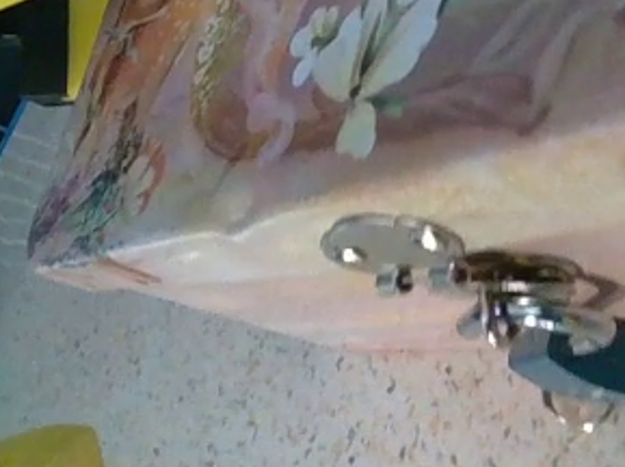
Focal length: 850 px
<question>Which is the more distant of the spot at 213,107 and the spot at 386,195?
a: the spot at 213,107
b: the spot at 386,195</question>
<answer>a</answer>
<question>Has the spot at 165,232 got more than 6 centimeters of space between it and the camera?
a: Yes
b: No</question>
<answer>a</answer>
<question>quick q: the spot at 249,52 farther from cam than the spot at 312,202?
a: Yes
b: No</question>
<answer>a</answer>
